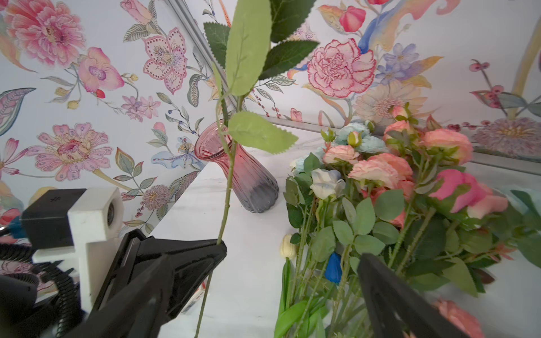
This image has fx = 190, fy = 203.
> How far does the TCP still need to travel forward to reach the level of the deep blue tulip at (x=333, y=272)? No need to be exact. Use a full sentence.
Along the tool axis, the deep blue tulip at (x=333, y=272) sits beyond the tool tip by 14 cm.
> Looking at this frame, how far are the fingertips from the purple vase at (x=254, y=182)? No need to be exact. Use a full sentence.
The straight-line distance between the gripper tips and the purple vase at (x=254, y=182) is 32 cm.
> what's the side-to-side gap from the fingers to the deep blue tulip at (x=333, y=272)
No need to be exact. Use a full sentence.
Centering the tool tip on the deep blue tulip at (x=333, y=272) calls for a sideways translation of 11 cm to the right.
> For the hand to aim right at the deep blue tulip at (x=333, y=272), up or down according to its camera? Use a full sentence.
In my own camera frame, to point at the deep blue tulip at (x=333, y=272) I have to go down.
